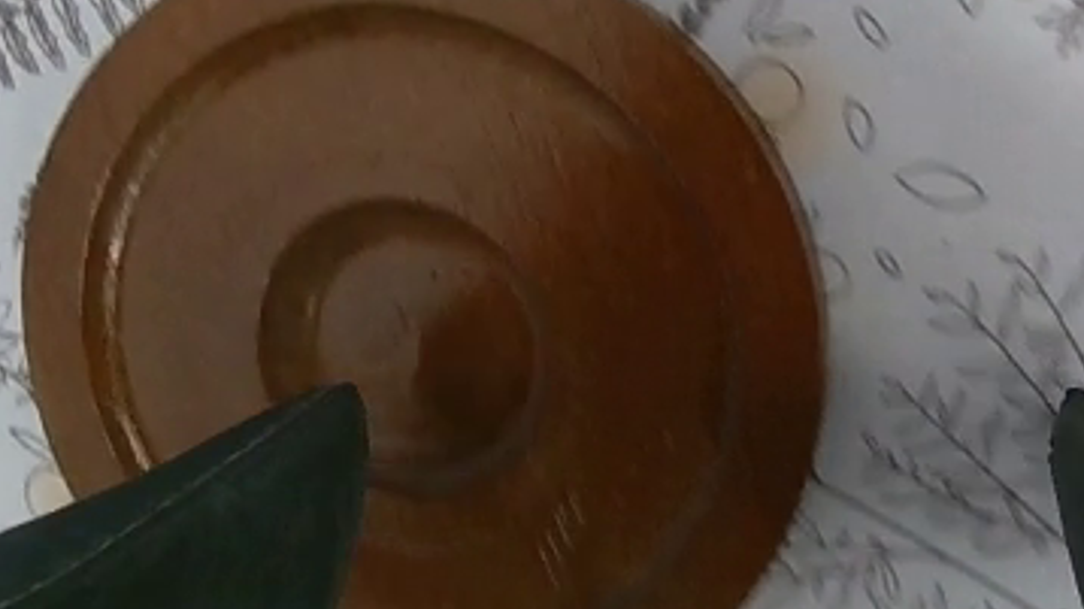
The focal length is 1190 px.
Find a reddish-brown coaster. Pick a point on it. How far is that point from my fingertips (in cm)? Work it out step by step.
Where the fingertips would meet: at (710, 424), depth ≈ 14.9 cm
Reddish-brown coaster: at (398, 162), depth ≈ 15.2 cm
Ahead = object depth − fingertip depth = 15.2 − 14.9 = 0.3 cm
Right of the fingertips ≈ -4.0 cm
Down from the fingertips ≈ -3.3 cm
Total distance = √(ahead² + right² + down²) = √(0.3² + (-4.0)² + (-3.3)²) = 5.2 cm
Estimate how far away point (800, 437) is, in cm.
15.1
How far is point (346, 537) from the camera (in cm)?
14.5
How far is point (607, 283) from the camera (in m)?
0.151
